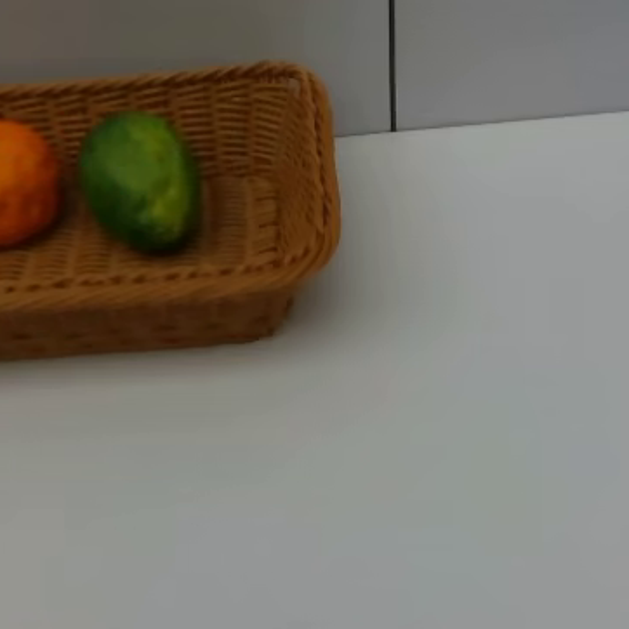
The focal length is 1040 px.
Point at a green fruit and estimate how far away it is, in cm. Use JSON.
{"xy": [138, 169], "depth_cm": 55.7}
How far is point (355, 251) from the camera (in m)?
0.585
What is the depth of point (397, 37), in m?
0.619
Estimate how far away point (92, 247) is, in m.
0.603
